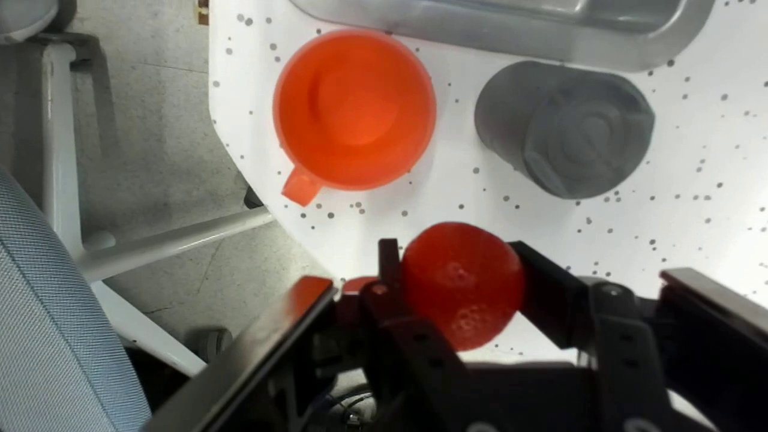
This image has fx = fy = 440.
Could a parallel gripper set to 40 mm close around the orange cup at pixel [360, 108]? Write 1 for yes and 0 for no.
0
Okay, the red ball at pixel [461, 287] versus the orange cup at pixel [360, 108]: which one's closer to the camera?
red ball
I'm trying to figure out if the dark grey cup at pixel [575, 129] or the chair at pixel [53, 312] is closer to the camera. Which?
dark grey cup
